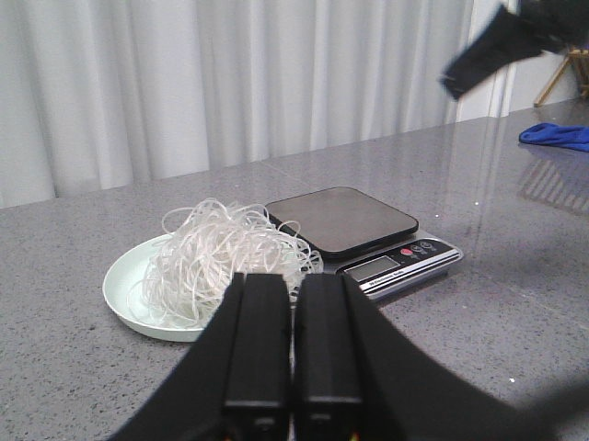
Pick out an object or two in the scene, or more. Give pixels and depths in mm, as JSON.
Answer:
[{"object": "blue cloth", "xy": [556, 136], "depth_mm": 939}, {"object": "vermicelli", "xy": [226, 261], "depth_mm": 370}]

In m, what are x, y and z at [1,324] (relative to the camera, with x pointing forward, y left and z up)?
(0.397, 0.257, -0.109)

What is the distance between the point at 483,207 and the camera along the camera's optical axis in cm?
62.6

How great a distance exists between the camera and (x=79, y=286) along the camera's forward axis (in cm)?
45.4

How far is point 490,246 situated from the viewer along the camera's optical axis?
1.705 ft

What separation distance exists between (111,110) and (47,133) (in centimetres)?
9.5

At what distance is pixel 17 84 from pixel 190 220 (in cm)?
37.4

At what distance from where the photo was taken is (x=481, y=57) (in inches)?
13.49

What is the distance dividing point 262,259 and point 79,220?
1.119 feet

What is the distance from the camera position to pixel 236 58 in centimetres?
78.9

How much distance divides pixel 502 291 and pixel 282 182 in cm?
38.9

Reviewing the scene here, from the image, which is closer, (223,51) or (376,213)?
(376,213)

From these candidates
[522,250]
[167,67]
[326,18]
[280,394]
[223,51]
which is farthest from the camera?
[326,18]

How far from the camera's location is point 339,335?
0.299 feet

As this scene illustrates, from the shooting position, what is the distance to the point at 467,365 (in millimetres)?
346

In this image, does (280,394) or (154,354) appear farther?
(154,354)

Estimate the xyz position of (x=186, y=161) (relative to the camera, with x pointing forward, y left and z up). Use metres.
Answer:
(0.777, 0.187, 0.067)

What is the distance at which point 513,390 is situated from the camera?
1.060 feet
